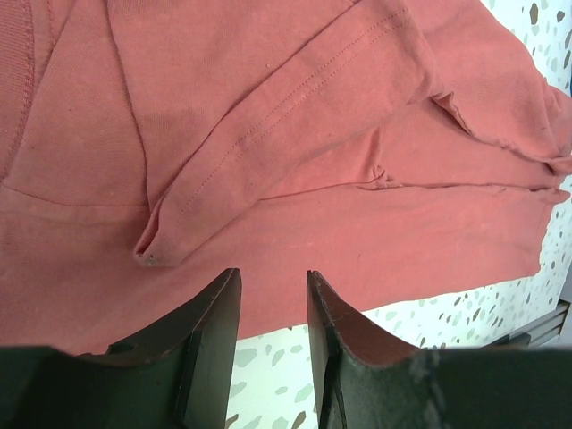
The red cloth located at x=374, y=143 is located 0.143 m from the end effector's fingertips.
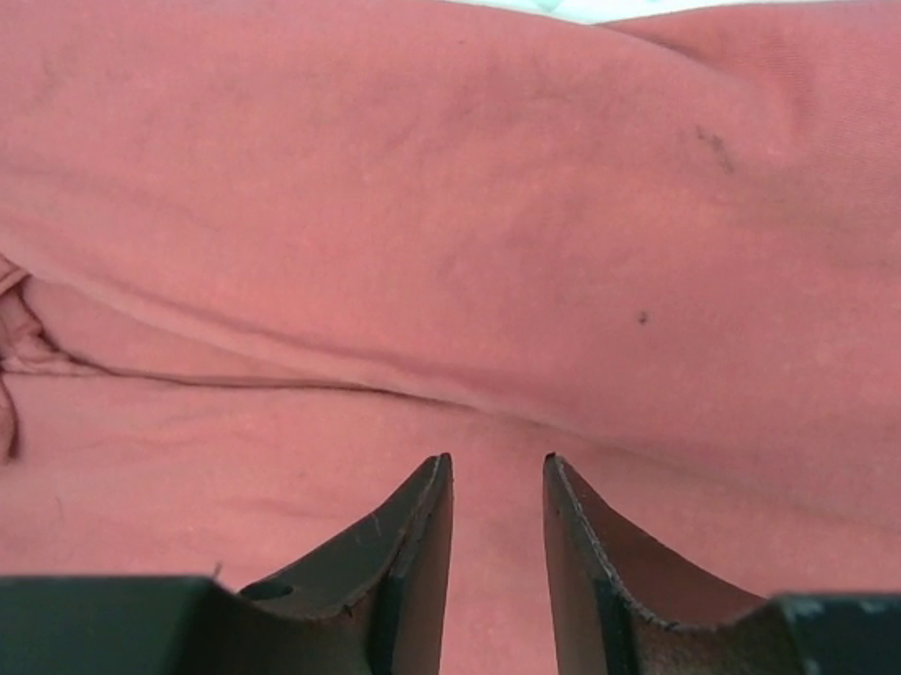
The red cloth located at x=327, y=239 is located 0.104 m from the end effector's fingertips.
